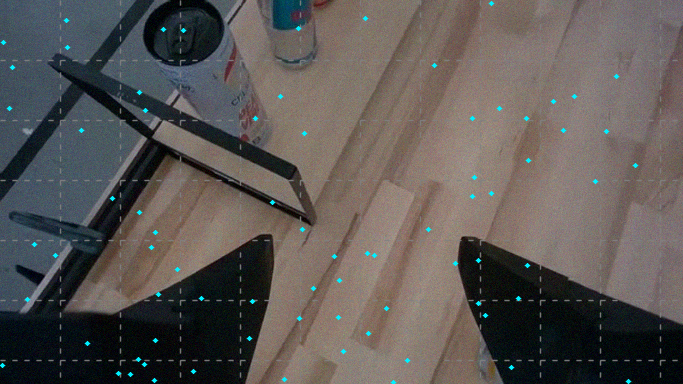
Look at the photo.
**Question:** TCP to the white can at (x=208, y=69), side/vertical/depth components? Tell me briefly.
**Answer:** 103 millimeters left, 56 millimeters up and 153 millimeters forward, gripper frame.

